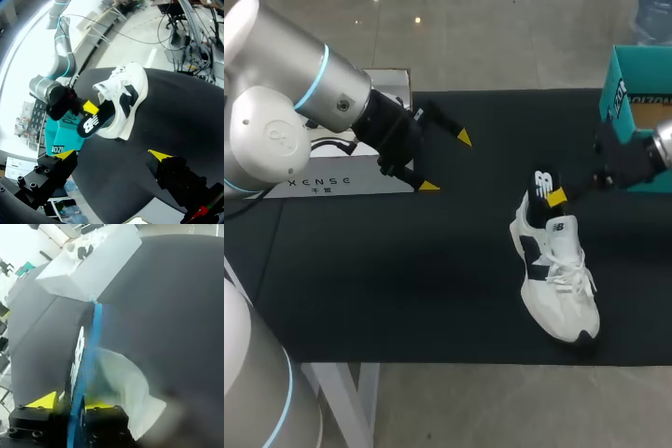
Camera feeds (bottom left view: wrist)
distance camera to the surface at 166,410 - 16.0 centimetres.
depth of the surface at 188,336 - 19.8 centimetres.
spatial distance the surface at 179,271 to the surface at 188,336 - 15.7 centimetres.
estimated depth of the surface at 67,293 - 43.3 centimetres.
